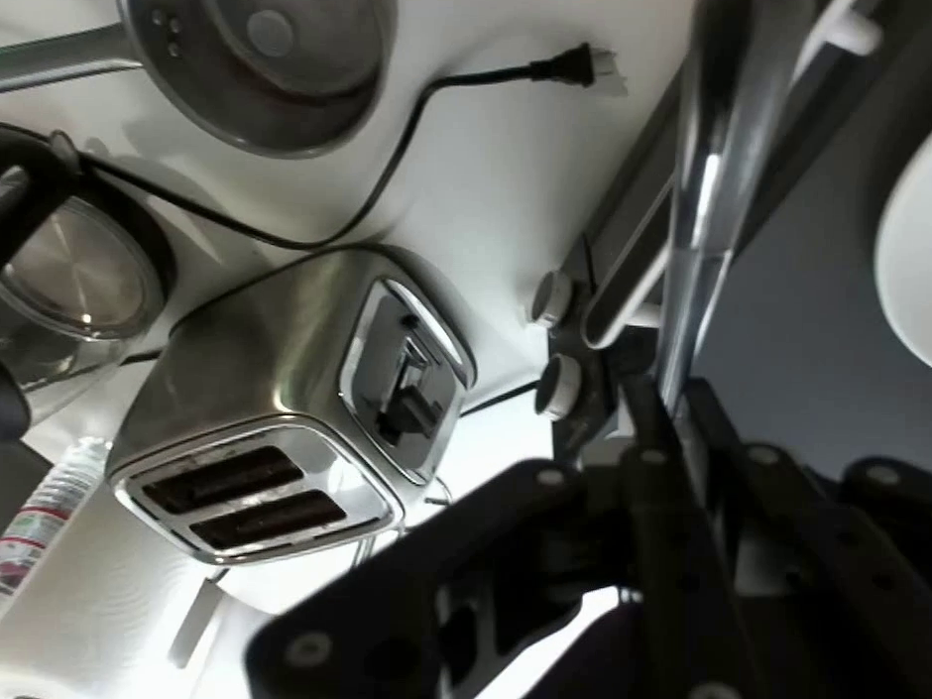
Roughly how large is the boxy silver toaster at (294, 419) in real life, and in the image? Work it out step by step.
Real size ≈ 29.2 cm
Opposite edges: (212, 563), (388, 258)
Size in the image = √((388 − 212)² + (563 − 258)²) = 352 px
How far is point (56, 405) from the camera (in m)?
0.764
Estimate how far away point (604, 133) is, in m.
0.532
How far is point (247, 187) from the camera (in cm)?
58.6
